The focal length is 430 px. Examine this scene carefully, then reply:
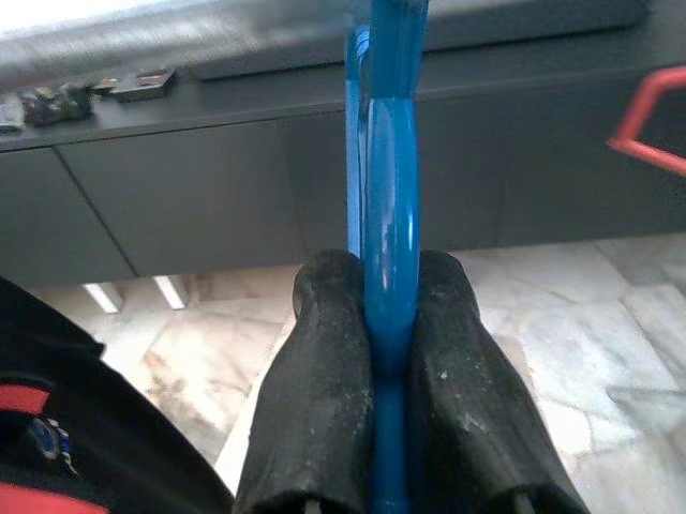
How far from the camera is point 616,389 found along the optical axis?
814 millimetres

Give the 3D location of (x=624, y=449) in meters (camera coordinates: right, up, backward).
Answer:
(0.491, -0.330, -0.741)

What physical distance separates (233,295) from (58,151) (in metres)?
0.532

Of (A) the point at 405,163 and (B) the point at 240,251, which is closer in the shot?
(A) the point at 405,163

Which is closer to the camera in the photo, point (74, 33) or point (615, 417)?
point (74, 33)

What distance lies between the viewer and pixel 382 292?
0.229 ft

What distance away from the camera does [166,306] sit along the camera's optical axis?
1.114 meters

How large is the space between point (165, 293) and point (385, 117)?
1.090 metres

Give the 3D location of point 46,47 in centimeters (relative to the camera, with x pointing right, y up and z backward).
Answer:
(-5.5, 4.0, -8.0)

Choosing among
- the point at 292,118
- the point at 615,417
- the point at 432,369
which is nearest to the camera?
the point at 432,369

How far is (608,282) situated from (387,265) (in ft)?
3.611

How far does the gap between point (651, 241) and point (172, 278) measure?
118.5cm

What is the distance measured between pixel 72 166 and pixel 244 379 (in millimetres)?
533

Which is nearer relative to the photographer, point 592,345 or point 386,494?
point 386,494

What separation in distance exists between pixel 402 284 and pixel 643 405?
94.2 centimetres

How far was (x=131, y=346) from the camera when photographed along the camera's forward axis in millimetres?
1033

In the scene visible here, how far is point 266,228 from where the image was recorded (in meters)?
0.807

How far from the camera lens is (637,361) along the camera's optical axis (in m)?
0.848

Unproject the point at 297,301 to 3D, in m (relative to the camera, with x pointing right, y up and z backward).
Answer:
(-0.008, -0.008, -0.078)

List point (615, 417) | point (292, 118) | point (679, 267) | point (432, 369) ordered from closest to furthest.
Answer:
1. point (432, 369)
2. point (292, 118)
3. point (615, 417)
4. point (679, 267)

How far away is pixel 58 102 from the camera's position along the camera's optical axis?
0.707 metres

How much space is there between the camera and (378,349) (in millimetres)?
70

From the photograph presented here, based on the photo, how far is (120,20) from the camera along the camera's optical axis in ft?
0.258
